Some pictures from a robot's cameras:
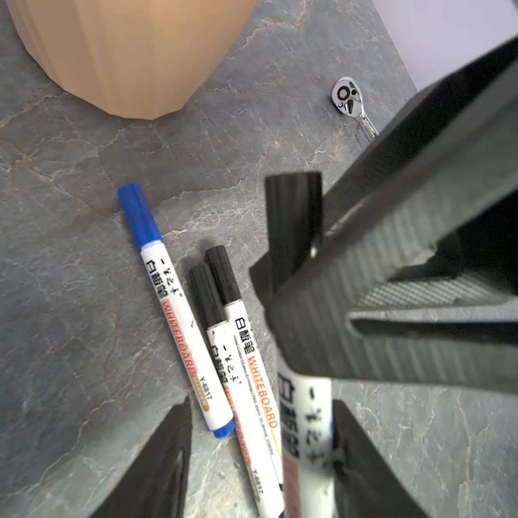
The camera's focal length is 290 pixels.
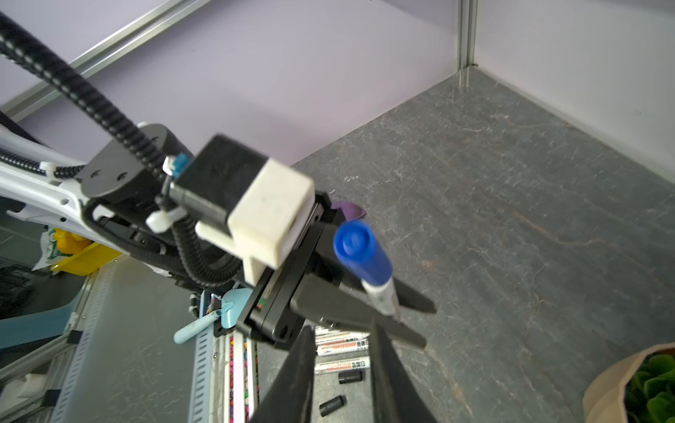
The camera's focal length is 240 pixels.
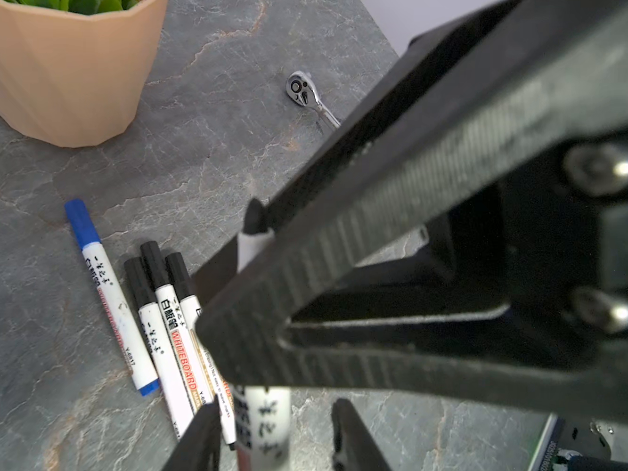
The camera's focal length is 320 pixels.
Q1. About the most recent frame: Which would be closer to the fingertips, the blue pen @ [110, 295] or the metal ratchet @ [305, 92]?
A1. The blue pen is the nearer one.

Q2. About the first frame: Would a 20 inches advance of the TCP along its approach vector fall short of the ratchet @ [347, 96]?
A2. No.

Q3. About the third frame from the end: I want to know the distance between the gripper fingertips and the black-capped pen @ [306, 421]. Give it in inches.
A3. Looks like 1.2 inches.

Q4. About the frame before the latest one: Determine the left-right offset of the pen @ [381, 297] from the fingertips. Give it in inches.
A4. Something like 0.8 inches right.

